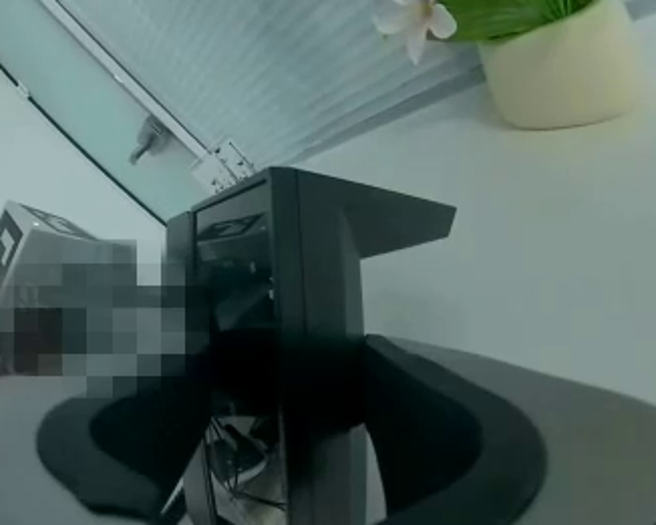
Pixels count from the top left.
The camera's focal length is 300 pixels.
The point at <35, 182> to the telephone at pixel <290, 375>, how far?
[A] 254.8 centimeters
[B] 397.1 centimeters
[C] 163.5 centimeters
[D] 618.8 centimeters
[C] 163.5 centimeters
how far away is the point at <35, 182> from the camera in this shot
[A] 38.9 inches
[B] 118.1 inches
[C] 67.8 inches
[A] 38.9 inches
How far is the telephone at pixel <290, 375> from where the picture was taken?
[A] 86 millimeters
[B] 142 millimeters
[A] 86 millimeters
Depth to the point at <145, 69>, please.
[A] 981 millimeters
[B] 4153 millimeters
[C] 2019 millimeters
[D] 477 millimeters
[D] 477 millimeters
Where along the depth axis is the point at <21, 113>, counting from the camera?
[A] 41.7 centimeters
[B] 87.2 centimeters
[B] 87.2 centimeters
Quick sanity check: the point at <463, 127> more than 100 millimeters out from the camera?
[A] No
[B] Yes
[B] Yes
